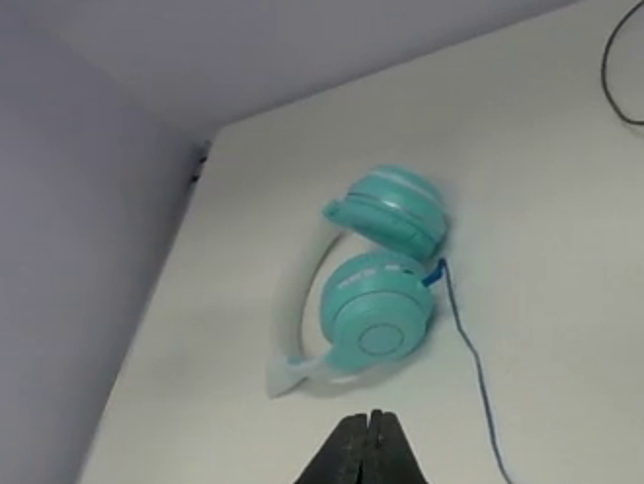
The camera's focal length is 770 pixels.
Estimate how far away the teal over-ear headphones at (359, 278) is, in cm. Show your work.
Actual size ≈ 16.5 cm
Endpoints: (342, 376), (379, 166)
Size in the image = √((379 - 342)² + (376 - 166)²) = 213 px
Depth = focal length × actual size / size in the image = 770 × 16.5 / 213 = 59.6 cm
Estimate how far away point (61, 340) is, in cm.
88.8
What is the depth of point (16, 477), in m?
0.84
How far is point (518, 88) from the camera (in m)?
0.66
